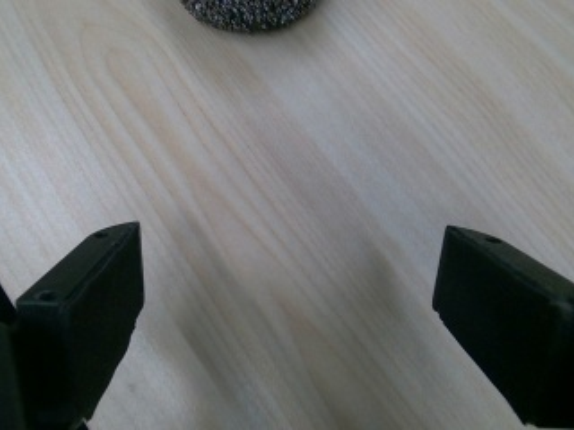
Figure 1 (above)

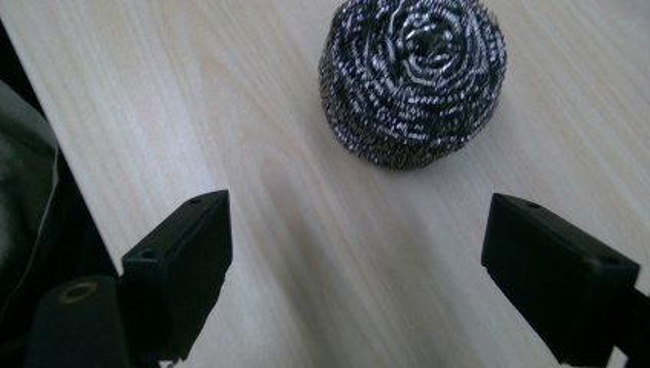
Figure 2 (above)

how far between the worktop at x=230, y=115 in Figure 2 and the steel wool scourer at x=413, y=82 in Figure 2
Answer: approx. 7.6 centimeters
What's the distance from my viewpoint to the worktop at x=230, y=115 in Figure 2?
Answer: approx. 13.7 centimeters
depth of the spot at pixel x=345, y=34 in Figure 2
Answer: approx. 10.1 centimeters
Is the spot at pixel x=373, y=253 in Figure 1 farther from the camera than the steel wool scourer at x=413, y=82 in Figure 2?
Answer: yes
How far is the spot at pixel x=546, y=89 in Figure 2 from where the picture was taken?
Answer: approx. 13.5 centimeters
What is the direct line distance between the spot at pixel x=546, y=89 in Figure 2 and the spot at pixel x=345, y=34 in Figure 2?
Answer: approx. 9.1 centimeters
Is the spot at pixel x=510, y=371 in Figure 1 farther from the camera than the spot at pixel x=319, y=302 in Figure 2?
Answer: no
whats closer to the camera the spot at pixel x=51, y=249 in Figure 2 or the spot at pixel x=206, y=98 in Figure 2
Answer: the spot at pixel x=206, y=98 in Figure 2
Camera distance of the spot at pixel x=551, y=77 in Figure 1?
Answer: approx. 13.7 centimeters
